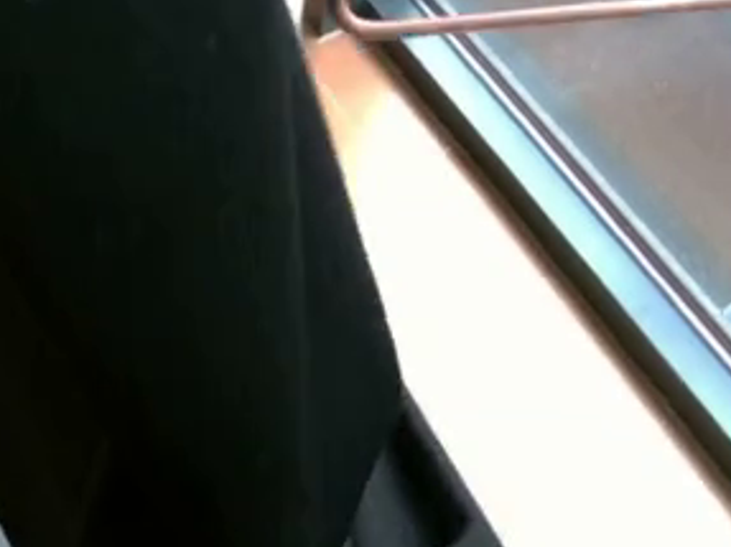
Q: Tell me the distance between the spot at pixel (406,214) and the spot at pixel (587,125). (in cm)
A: 32.2 cm or so.
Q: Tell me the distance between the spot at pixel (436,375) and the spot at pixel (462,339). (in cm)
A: 7.1 cm or so.
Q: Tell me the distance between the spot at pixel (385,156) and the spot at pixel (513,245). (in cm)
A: 24.9 cm or so.
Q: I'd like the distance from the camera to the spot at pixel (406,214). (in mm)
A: 1358 mm.
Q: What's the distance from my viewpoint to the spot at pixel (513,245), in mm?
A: 1359 mm from the camera.
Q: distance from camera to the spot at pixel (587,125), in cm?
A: Roughly 142.5 cm.
